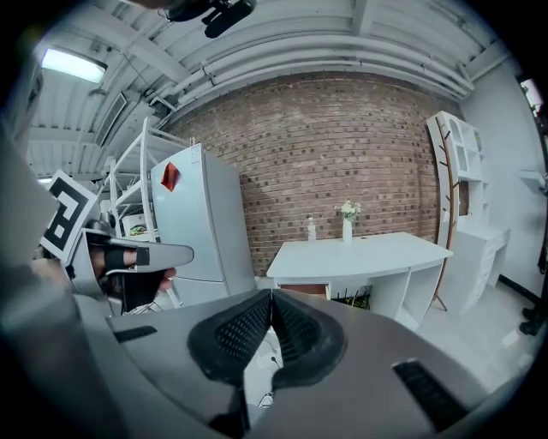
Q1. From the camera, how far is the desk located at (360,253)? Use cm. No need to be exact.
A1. 74cm

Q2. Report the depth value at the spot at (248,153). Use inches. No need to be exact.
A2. 45in

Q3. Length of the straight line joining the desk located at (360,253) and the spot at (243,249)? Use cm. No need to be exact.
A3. 91cm

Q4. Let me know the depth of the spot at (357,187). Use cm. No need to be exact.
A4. 100cm

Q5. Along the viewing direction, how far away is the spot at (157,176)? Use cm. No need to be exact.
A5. 68cm

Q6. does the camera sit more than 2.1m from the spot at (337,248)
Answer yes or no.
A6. no

